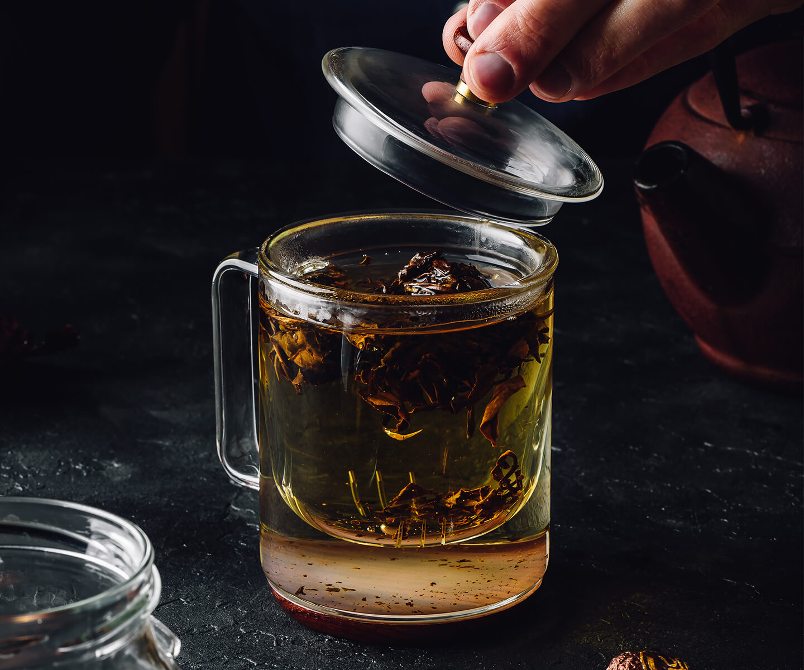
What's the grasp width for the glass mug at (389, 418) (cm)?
Best guess: 9.9 cm.
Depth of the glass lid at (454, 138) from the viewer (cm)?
It's roughly 41.1 cm from the lens.
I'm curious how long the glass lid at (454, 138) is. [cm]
close to 8.5 cm
